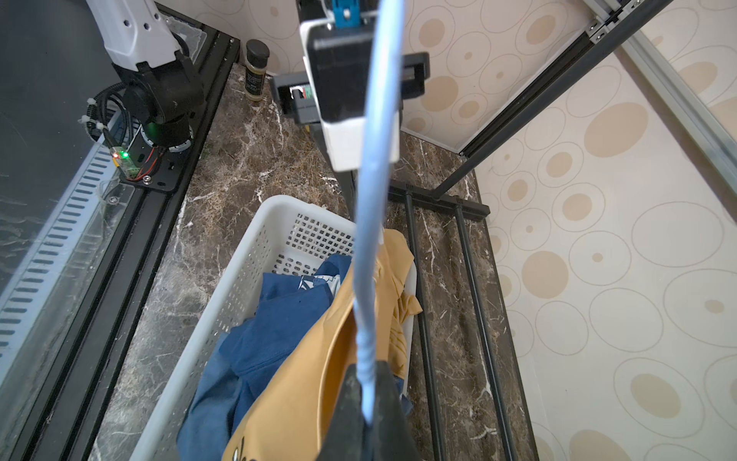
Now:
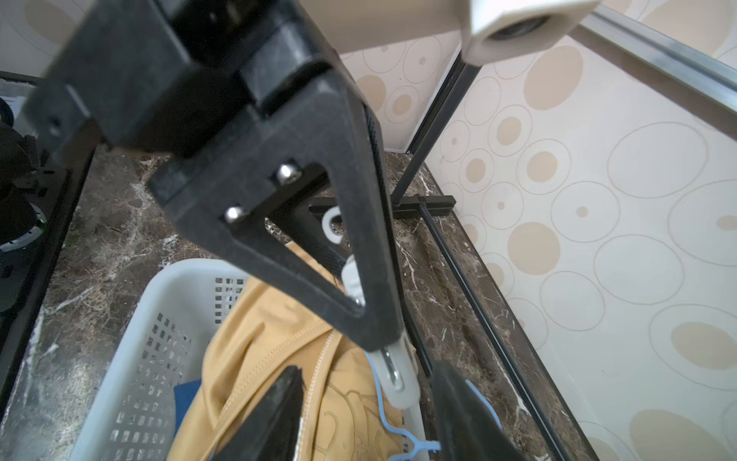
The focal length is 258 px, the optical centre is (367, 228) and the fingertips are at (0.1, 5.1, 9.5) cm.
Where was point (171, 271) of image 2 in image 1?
[275, 200]
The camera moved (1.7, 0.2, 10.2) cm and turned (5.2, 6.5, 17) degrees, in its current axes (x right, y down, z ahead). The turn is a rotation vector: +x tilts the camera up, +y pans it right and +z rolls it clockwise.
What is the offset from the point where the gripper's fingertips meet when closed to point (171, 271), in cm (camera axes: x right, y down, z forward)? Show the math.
In image 1: (275, 200)
Lens distortion: small
Without the rotation = (275, 200) rotated by (-5.2, -6.5, -17) degrees = (240, 256)
Parallax in x = 240 - 171 = 69 px
Pixels from centre = 240 - 367 = -127 px
Depth = (focal length × move right - pixels from centre × move ahead) / parallax = (258 × 1.7 - (-127) × 10.2) / 69 = (438.6 - (-1295.4)) / 69 = 1734 / 69 = 25.1 cm
Right of the camera ≈ -19.2 cm
Down from the camera ≈ 3.9 cm
Offset = (right, down, depth) - fingertips = (-19.2, 3.9, 25.1) - (0.1, 5.1, 9.5) = (-19.3, -1.2, 15.6) cm
Between the fingers? no
